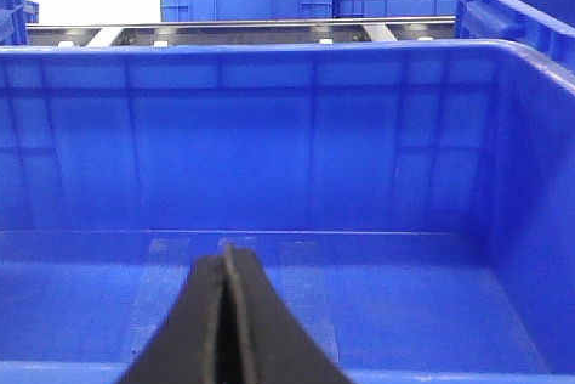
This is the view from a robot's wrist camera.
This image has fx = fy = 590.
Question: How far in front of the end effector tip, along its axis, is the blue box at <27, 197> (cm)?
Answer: About 33.7 centimetres along the axis.

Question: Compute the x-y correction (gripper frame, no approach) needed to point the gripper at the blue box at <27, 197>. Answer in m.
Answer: The gripper should go 0.153 metres to the left and 0.145 metres down.

